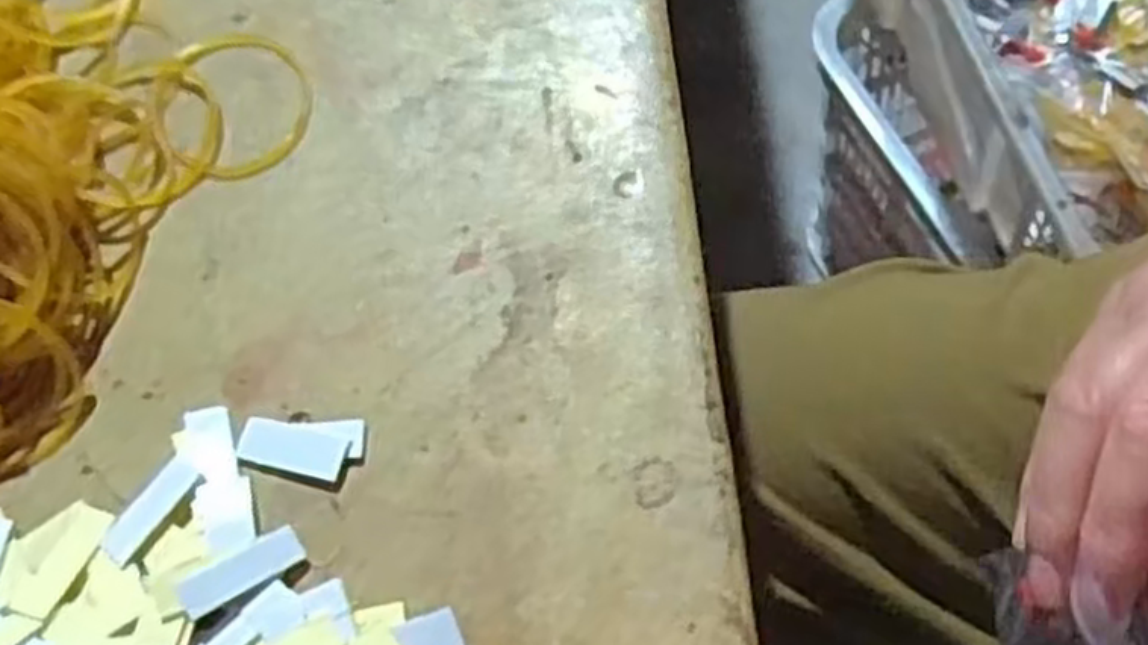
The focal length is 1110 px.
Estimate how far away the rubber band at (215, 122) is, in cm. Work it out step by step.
Edge pixels: (240, 33), (240, 182)
Real size ~ 4.3 cm
Size in pixels = 182 - 33 = 149 px
Distance from the camera = focal length * real size / size in pixels = 1110 * 4.3 / 149 = 32.0 cm
